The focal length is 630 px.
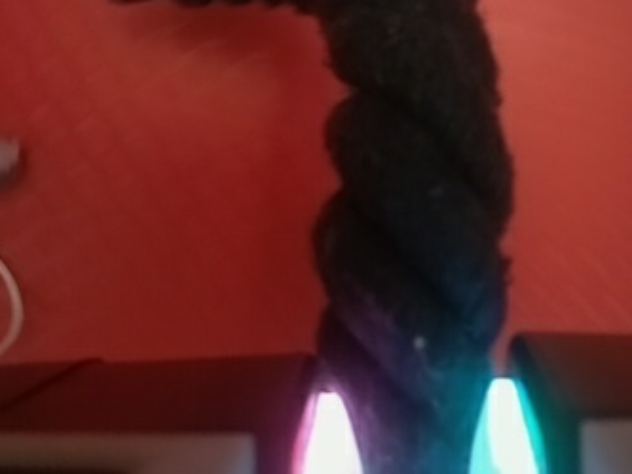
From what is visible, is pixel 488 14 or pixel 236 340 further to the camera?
pixel 236 340

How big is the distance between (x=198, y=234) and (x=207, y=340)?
0.094 ft

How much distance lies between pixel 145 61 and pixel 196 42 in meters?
0.013

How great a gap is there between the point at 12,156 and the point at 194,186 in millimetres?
42

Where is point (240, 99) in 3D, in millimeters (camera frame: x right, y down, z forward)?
(-19, -33, 152)

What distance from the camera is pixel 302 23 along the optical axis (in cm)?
14.7

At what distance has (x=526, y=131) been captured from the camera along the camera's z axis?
0.156 meters

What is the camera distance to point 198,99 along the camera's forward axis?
0.152m

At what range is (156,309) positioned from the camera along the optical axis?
0.167 metres

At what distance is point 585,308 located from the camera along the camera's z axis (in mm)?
172

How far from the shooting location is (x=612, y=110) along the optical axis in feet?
0.509

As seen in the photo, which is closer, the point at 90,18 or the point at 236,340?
the point at 90,18

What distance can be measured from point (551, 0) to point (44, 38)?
12.3cm

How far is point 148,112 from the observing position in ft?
0.500

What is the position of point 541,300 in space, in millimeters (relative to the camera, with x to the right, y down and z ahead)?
(62, 18, 170)

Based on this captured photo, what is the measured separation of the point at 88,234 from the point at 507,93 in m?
0.111

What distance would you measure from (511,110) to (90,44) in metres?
0.104

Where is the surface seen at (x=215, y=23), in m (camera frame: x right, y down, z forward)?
(-0.024, -0.050, 0.146)

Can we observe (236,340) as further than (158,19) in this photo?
Yes

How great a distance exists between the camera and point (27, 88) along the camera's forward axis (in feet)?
0.492

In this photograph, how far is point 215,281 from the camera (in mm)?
166
